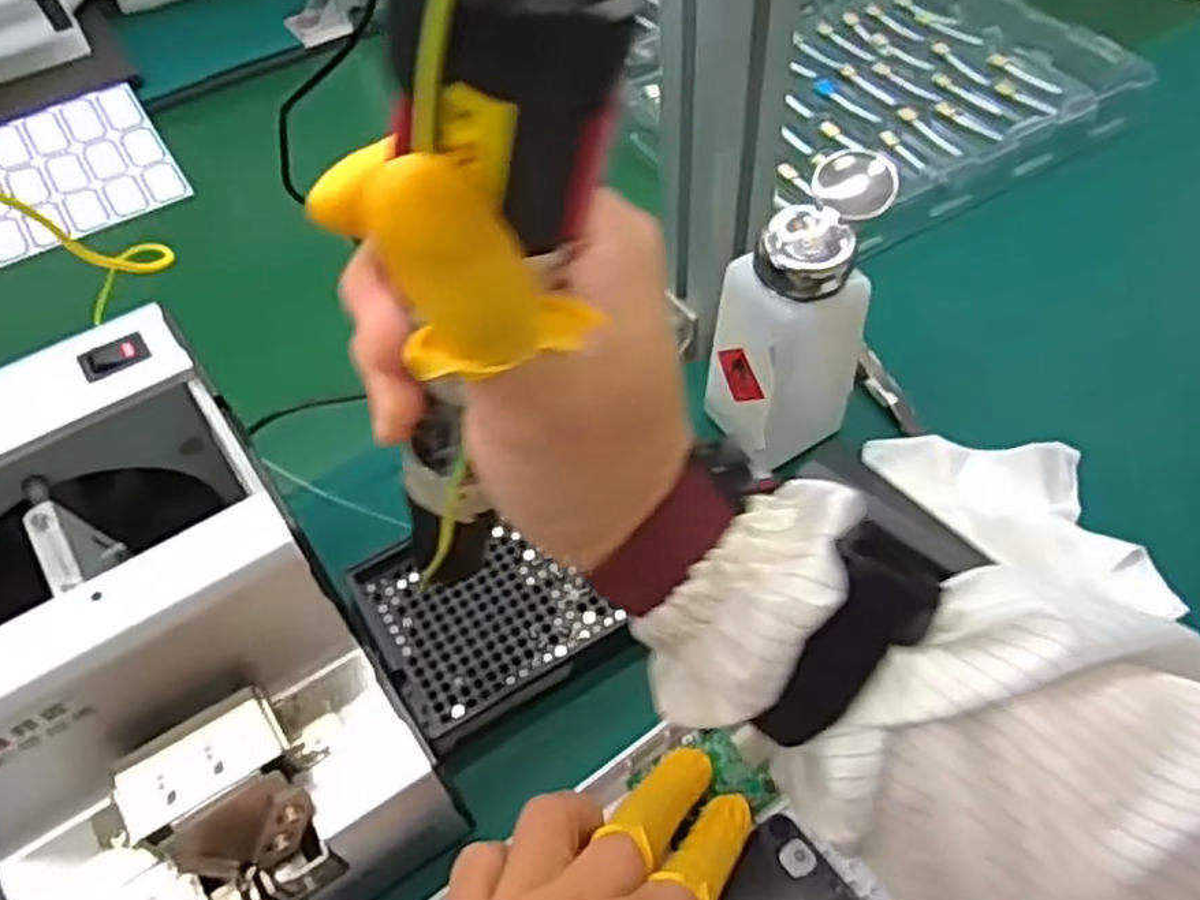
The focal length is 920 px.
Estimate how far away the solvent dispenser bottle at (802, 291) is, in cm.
41.3
